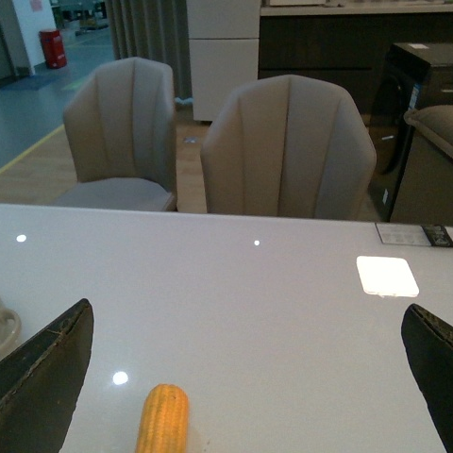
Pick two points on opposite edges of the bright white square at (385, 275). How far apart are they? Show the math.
Actual size ≈ 9.3 cm
Edge pixels: (360, 275), (414, 277)
Apparent size = √((414 − 360)² + (277 − 275)²) = 54 px
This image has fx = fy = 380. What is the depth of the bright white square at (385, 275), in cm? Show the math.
Depth = focal length × actual size / apparent size = 380 × 9.3 / 54 = 65.4 cm
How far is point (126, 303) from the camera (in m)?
0.604
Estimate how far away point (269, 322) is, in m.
0.567
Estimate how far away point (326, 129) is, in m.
0.995
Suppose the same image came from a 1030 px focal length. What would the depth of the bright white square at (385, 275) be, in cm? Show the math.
Depth = focal length × actual size / apparent size = 1030 × 9.3 / 54 = 177.4 cm
